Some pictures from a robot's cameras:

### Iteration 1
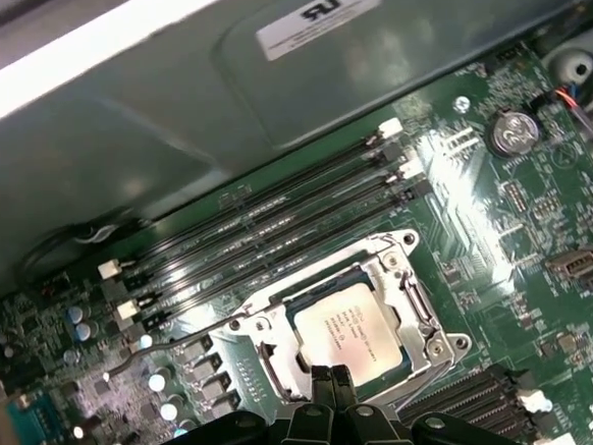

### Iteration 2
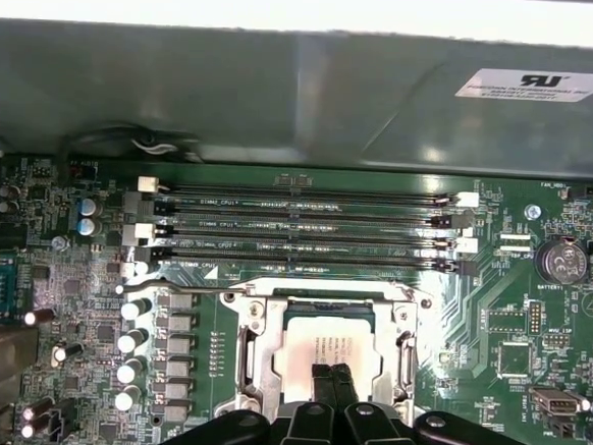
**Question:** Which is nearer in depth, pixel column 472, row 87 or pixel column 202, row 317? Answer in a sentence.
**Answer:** It looks like pixel column 472, row 87 is nearer.

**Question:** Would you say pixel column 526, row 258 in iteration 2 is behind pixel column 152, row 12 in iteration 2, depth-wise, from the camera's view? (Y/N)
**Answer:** Y

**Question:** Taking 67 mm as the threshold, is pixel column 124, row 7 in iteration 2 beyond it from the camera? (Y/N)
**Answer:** N

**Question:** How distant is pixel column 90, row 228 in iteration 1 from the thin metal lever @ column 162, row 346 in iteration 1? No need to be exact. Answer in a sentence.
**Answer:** It's about 66 mm.

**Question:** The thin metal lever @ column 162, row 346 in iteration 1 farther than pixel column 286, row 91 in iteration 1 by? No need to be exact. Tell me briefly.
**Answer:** Around 70 mm, I think.

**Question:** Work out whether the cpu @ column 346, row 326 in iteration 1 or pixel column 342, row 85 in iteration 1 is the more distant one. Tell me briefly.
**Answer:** The cpu @ column 346, row 326 in iteration 1, I'd say.

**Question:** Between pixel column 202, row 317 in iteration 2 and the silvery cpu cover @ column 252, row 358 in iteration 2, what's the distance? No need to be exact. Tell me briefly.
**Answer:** 31 mm or so.

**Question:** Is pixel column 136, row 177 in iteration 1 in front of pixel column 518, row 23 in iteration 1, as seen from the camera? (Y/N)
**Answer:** Y

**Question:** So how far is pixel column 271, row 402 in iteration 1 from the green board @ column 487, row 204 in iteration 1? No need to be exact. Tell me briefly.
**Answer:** ~142 mm

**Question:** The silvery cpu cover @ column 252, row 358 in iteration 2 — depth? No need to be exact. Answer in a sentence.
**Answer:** It's roughly 185 mm from the lens.

